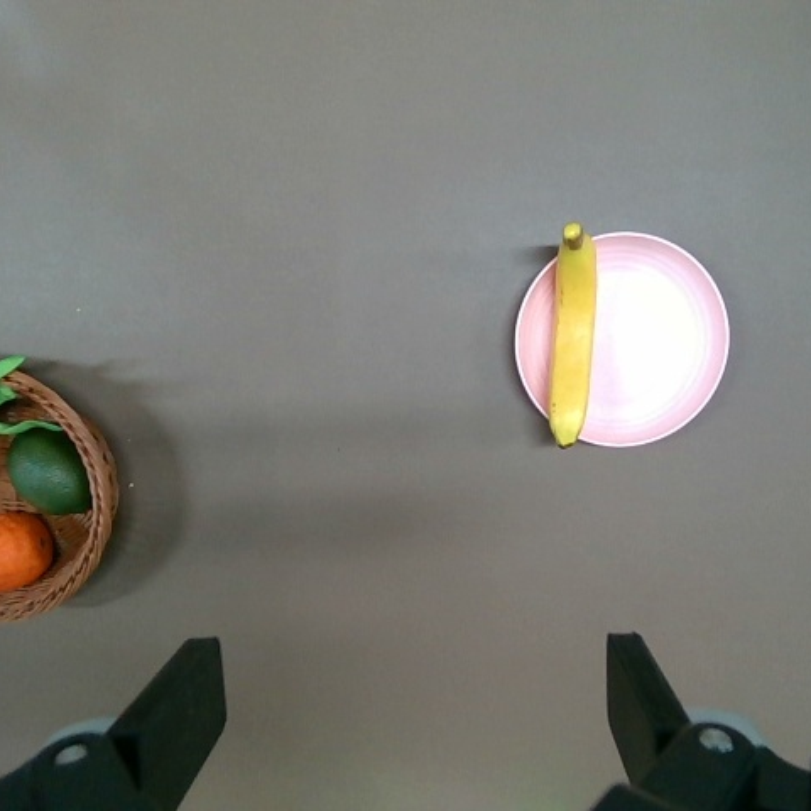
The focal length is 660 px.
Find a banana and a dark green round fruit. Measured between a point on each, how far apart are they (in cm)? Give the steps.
Banana: pixel (576, 266), depth ≈ 55.2 cm
Dark green round fruit: pixel (46, 472), depth ≈ 57.5 cm
Offset across the image ≈ 49.8 cm
Depth offset = 57.5 − 55.2 = 2.3 cm
Distance = √(offset across the image² + depth offset²) = √(49.8² + 2.3²) = 49.9 cm
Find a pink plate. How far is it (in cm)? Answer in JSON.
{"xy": [663, 320], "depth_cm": 61.2}
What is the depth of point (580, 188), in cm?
60.8
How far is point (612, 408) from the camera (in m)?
0.62
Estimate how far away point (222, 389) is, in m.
0.64
